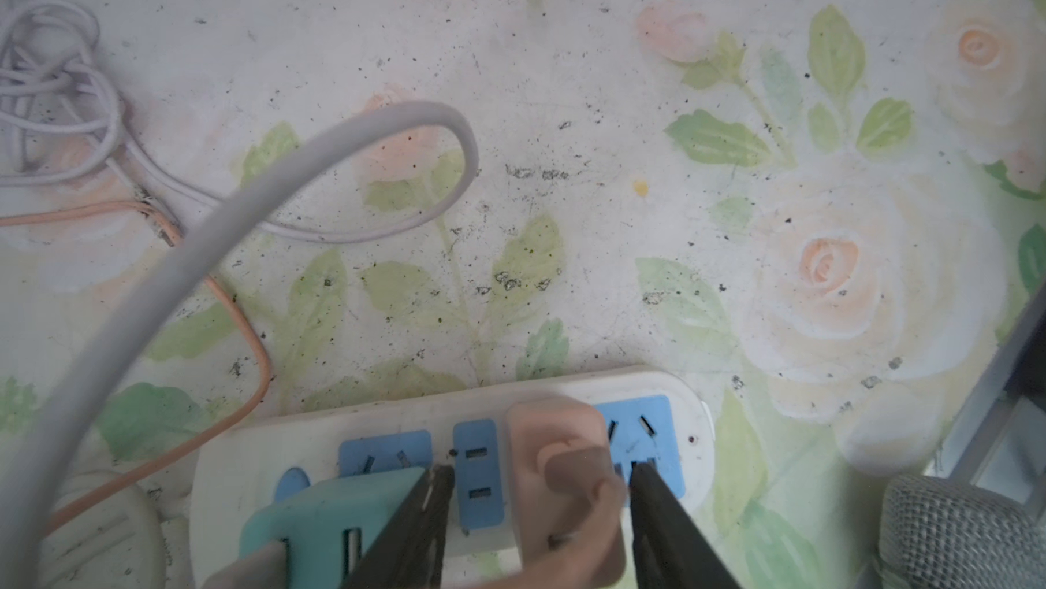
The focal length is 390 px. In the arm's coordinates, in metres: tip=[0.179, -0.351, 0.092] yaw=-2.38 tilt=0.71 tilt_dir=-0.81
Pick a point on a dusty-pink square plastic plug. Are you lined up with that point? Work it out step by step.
Dusty-pink square plastic plug: pixel (552, 432)
Spot straight below the gripper: (537, 492)
Error right in the picture ≈ 0.004 m
Error up in the picture ≈ 0.013 m
Picture right, in the arm's axes = (cos(yaw), sin(yaw)) = (cos(-2.38), sin(-2.38)) = (-0.724, -0.690)
Picture up, in the arm's axes = (-sin(yaw), cos(yaw)) = (0.690, -0.724)
Move = error right * picture right + error up * picture up = 0.004 * (-0.724, -0.690) + 0.013 * (0.690, -0.724) = (0.006, -0.012) m
Goal = tip + move = (0.179, -0.351) + (0.006, -0.012) = (0.185, -0.363) m
Distance to move = sqrt(0.006^2 + (-0.012)^2) = 0.013 m
Lined up (within 0.02 m)? 0.013 < 0.02, so yes
